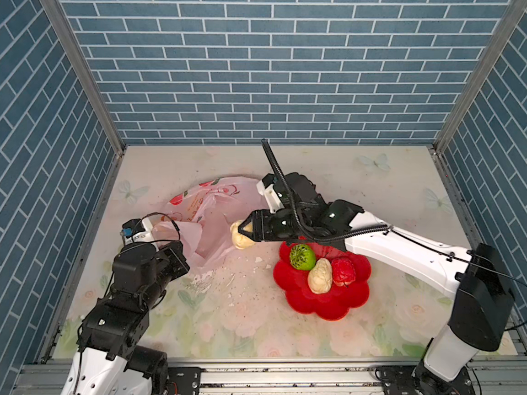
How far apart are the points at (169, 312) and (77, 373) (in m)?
0.396
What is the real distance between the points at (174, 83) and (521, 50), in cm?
97.8
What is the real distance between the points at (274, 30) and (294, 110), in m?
0.293
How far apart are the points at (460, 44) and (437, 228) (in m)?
0.547
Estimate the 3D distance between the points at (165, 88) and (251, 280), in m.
0.652
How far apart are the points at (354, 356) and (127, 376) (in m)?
0.502
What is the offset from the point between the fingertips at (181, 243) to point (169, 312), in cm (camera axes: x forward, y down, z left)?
9.2, 19.5, 5.4
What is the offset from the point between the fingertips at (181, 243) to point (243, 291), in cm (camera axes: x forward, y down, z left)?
12.5, 15.1, -13.2
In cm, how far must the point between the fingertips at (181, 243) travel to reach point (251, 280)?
24.9
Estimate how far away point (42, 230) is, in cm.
84.0
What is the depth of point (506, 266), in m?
0.942
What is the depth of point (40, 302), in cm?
83.4
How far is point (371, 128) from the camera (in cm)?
121.8
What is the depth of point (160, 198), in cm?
108.0
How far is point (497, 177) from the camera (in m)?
0.976
